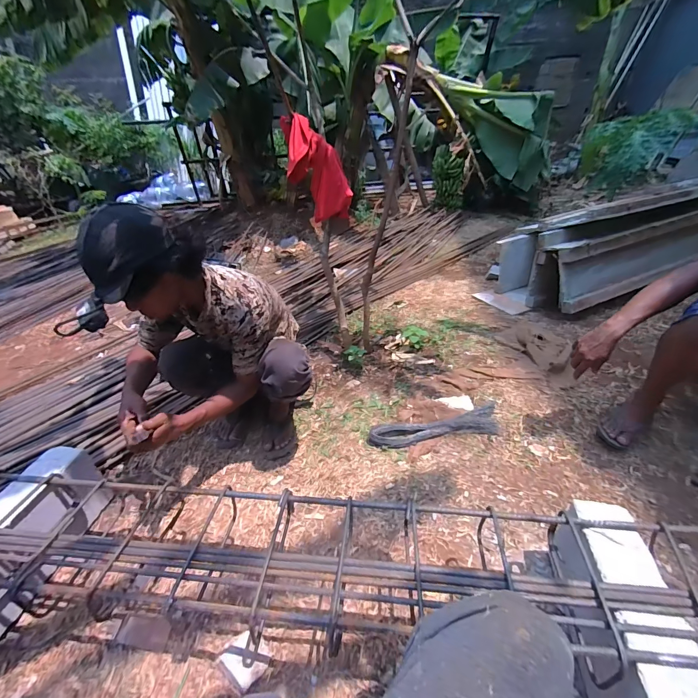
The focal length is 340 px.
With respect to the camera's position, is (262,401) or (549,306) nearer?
(262,401)

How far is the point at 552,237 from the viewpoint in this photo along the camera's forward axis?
5.012 ft

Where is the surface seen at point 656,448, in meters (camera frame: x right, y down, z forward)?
(0.899, 0.290, 1.000)

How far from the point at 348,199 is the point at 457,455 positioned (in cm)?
94.3

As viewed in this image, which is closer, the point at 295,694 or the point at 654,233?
the point at 295,694

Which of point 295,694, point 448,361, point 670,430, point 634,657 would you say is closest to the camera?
point 634,657

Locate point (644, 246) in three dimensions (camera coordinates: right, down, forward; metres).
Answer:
(1.571, -0.546, 1.817)

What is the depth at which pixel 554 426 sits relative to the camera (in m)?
1.101

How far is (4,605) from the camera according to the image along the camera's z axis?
0.688m

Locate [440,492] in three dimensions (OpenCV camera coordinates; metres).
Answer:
(0.254, 0.397, 0.943)

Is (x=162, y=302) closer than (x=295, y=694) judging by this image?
No

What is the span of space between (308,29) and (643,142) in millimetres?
2065

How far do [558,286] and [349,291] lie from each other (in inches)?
42.15

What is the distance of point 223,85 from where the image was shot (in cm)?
216.3

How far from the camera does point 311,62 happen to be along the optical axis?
6.500 feet

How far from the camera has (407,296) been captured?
203.7 centimetres

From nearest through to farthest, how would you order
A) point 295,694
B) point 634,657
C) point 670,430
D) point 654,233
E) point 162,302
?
point 634,657, point 295,694, point 162,302, point 670,430, point 654,233

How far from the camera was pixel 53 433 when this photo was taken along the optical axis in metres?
1.119

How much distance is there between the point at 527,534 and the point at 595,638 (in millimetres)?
291

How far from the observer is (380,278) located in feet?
7.249

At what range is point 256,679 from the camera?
0.627m

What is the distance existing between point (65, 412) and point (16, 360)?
0.615 metres

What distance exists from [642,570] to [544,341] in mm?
982
